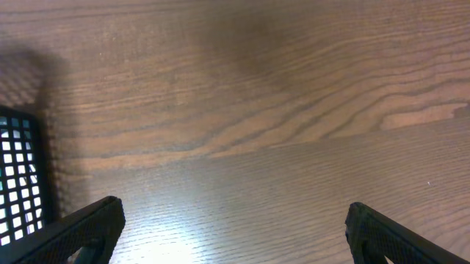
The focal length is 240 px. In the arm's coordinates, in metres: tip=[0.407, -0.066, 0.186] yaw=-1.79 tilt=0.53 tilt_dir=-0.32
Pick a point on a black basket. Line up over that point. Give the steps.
Black basket: pixel (26, 208)
Spot straight below the gripper: (224, 175)
Gap right in the image ~ -0.202 m
Gap up in the image ~ -0.031 m
Image right, in the arm's axes = (cos(yaw), sin(yaw)) = (cos(-1.79), sin(-1.79)) = (-0.217, -0.976)
Image up, in the arm's axes = (-sin(yaw), cos(yaw)) = (0.976, -0.217)
Move = gap right * image right + gap up * image up = -0.202 * (-0.217, -0.976) + (-0.031) * (0.976, -0.217) = (0.014, 0.204) m
New position = tip + move = (0.407, -0.066) + (0.014, 0.204) = (0.421, 0.138) m
Length of the move = sqrt(0.014**2 + 0.204**2) = 0.204 m
Lined up to begin with (within 0.02 m)? 0.204 >= 0.02, so no
